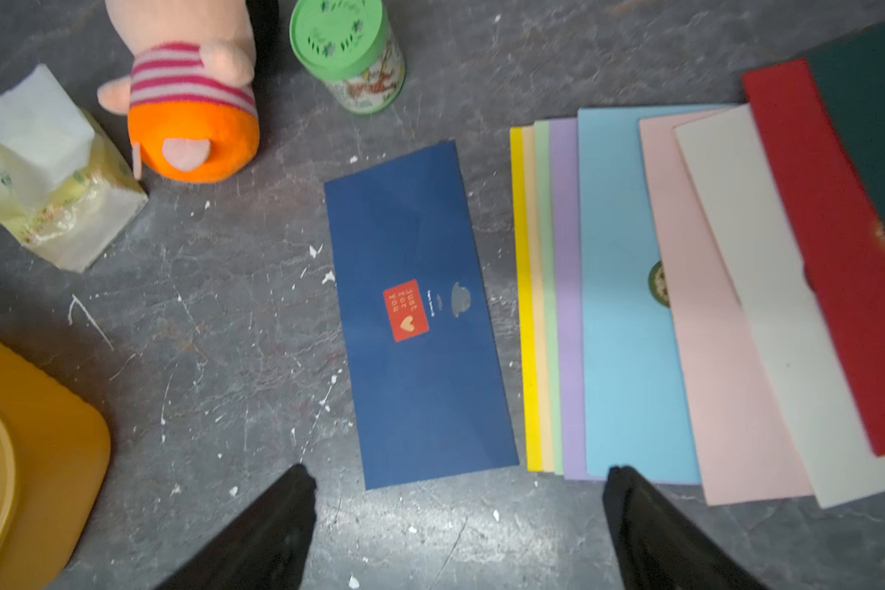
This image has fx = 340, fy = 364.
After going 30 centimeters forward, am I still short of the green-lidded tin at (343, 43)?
no
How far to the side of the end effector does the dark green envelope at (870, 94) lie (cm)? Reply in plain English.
Should be 25.0 centimeters to the right.
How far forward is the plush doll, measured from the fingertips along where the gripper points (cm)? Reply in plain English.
20.9 centimeters in the pointing direction.
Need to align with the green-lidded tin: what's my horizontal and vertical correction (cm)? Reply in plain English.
Move 8.5 centimeters to the left and 12.0 centimeters up.
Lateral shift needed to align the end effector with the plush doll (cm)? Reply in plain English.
Looks like 18.5 centimeters to the left.
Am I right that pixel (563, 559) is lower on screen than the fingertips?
Yes.
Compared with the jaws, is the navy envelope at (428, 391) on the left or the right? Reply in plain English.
Hmm, left.
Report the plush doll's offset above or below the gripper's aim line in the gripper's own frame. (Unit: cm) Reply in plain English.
Move 12.4 centimeters up.
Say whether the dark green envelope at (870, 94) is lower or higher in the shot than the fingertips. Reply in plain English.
The dark green envelope at (870, 94) is higher in the shot.
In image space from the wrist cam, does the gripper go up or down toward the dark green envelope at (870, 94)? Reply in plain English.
That's a move up.
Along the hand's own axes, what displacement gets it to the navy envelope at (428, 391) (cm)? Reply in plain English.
The fingertips will meet the navy envelope at (428, 391) after a gripper-frame move of 3.0 centimeters to the left, 8.4 centimeters down and 12.3 centimeters forward.
